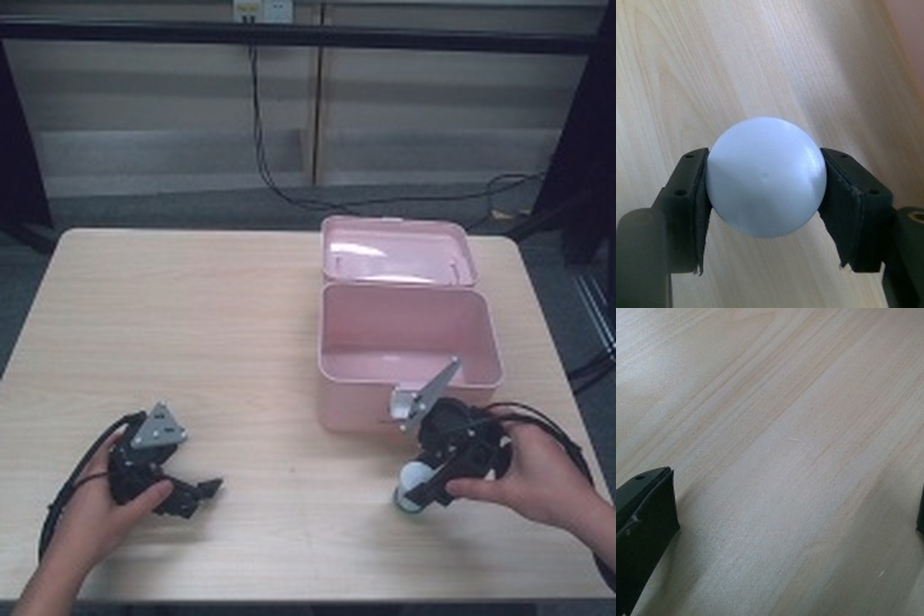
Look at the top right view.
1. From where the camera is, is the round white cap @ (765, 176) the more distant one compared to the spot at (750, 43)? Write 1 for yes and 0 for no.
0
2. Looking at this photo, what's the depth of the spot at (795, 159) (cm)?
9.3
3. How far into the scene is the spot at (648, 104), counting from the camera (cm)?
16.5
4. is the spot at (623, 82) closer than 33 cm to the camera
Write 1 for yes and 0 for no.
1
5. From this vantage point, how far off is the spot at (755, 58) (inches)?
6.5
